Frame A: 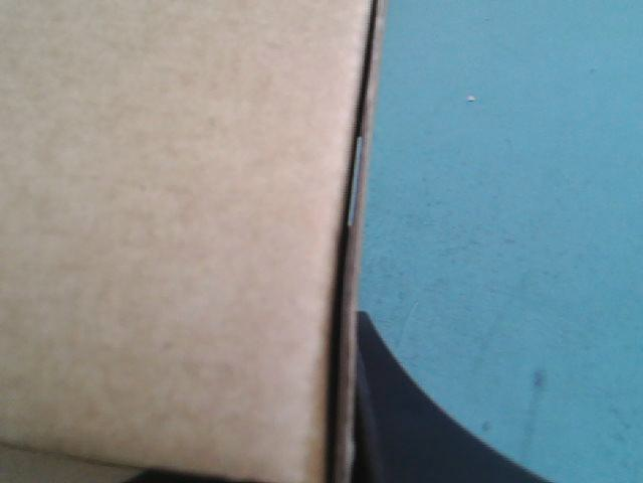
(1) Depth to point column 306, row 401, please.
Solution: 8.1 cm
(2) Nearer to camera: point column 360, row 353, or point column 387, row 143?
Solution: point column 360, row 353
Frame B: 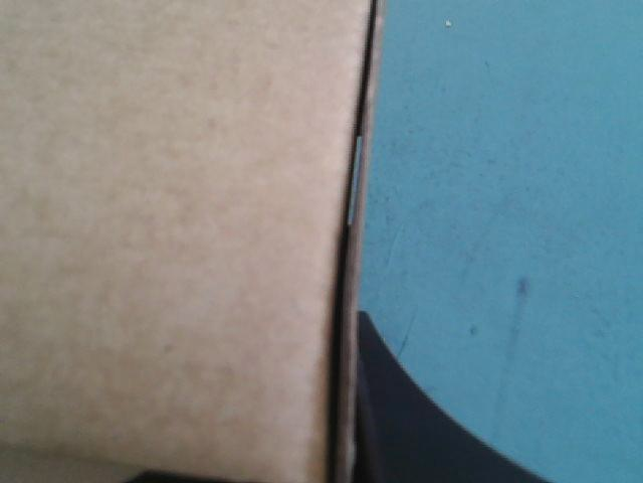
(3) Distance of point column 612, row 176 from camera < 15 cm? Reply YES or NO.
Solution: NO
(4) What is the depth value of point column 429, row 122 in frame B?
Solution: 30.7 cm
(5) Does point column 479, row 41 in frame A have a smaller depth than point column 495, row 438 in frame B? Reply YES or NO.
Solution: NO
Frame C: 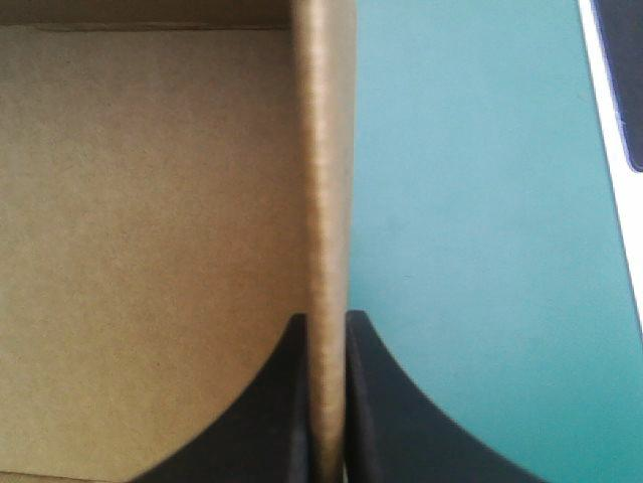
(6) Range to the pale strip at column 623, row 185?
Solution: 26.9 cm
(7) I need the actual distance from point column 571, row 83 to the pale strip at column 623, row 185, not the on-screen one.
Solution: 6.2 cm
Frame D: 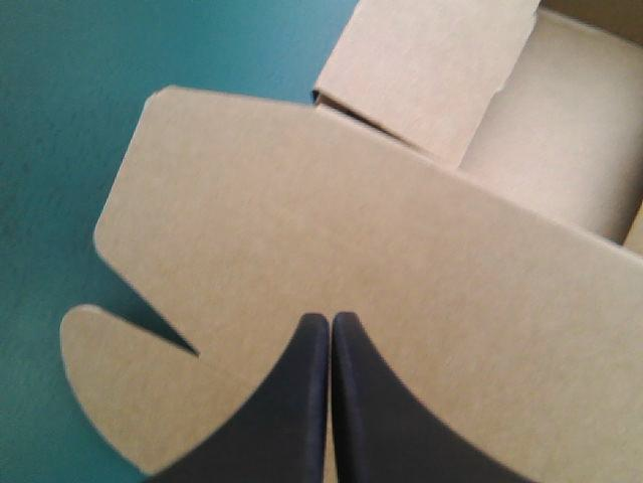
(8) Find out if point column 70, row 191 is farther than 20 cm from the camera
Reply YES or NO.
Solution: YES
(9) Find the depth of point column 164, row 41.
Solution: 42.3 cm
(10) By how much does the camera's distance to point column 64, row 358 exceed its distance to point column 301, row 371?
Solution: 27.5 cm
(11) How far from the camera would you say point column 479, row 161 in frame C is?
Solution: 26.7 cm
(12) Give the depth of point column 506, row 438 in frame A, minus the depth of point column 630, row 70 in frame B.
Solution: -7.4 cm
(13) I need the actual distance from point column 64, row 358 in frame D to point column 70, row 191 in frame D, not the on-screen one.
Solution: 12.8 cm
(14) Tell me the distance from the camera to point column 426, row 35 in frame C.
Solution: 27.1 cm
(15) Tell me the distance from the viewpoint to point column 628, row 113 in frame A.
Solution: 33.7 cm
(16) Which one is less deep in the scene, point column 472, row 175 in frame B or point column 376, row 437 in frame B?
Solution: point column 376, row 437 in frame B
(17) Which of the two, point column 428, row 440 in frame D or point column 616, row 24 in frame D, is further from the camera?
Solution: point column 616, row 24 in frame D
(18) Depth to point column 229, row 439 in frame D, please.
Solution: 7.0 cm
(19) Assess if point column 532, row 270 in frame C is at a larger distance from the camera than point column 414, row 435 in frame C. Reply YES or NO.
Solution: YES
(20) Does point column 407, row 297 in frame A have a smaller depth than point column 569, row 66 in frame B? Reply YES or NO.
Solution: YES
